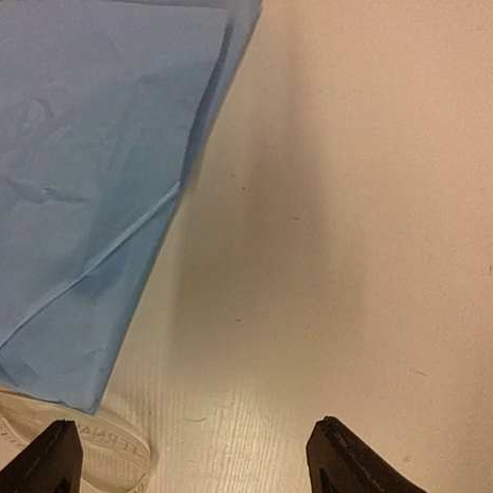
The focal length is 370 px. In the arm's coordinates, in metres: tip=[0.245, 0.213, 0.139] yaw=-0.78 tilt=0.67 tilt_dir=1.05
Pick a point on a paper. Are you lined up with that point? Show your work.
Paper: pixel (96, 98)
Going straight down, the gripper lands at: (241, 370)
Error right in the picture ≈ -0.085 m
Error up in the picture ≈ 0.178 m
Picture right, in the arm's axes = (cos(yaw), sin(yaw)) = (cos(-0.78), sin(-0.78)) = (0.711, -0.703)
Picture up, in the arm's axes = (-sin(yaw), cos(yaw)) = (0.703, 0.711)
Move = error right × picture right + error up × picture up = -0.085 × (0.711, -0.703) + 0.178 × (0.703, 0.711) = (0.065, 0.186) m
New position = tip + move = (0.245, 0.213) + (0.065, 0.186) = (0.310, 0.399) m
Distance to move = √(0.065² + 0.186²) = 0.197 m
Lined up (within 0.02 m)? 0.197 ≥ 0.02, so no
